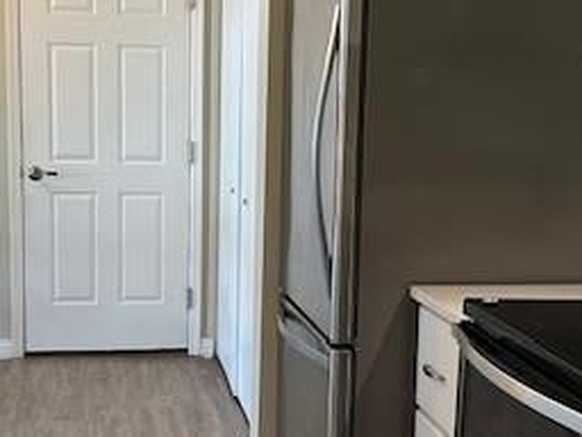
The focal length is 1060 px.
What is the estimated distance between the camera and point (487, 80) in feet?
8.99

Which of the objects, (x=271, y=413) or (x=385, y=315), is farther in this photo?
(x=271, y=413)

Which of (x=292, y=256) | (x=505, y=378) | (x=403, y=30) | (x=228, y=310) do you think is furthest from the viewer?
(x=228, y=310)

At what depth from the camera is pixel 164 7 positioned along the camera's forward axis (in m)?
5.06

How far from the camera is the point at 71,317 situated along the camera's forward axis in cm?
520

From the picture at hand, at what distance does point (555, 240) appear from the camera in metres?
2.82

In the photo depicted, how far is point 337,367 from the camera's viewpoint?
9.17 feet

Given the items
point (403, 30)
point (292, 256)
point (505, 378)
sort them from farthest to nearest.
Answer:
point (292, 256), point (403, 30), point (505, 378)

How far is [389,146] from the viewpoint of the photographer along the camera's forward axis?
2.73m

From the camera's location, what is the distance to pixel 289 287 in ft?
10.8

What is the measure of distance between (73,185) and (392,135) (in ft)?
8.91

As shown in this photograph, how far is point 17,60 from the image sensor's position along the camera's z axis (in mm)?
4957

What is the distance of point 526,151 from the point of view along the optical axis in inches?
109

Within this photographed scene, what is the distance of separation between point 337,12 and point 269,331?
125cm

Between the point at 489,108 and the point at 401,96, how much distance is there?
23 cm

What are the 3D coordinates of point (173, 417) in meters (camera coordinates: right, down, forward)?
(-0.48, 0.82, 4.32)

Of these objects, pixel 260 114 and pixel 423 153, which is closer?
pixel 423 153

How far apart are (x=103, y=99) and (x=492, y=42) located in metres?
2.73

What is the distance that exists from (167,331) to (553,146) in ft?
9.59

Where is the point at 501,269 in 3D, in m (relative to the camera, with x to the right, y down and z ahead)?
(0.55, 0.14, 2.81)

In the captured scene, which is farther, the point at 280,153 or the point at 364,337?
the point at 280,153

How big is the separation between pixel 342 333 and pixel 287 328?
562mm

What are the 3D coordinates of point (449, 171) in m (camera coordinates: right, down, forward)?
(0.41, -0.12, 2.76)
